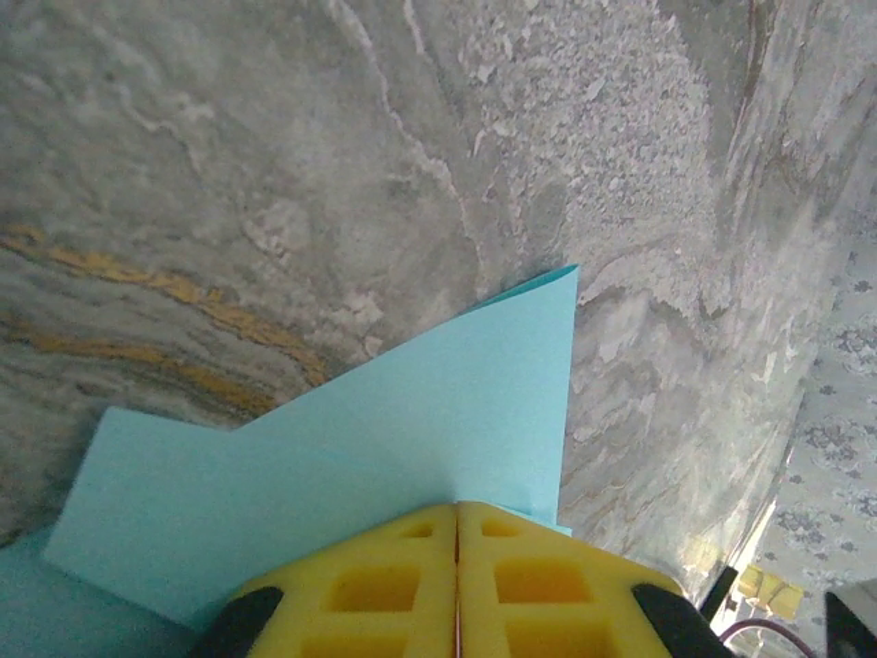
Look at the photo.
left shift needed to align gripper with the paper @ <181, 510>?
yes
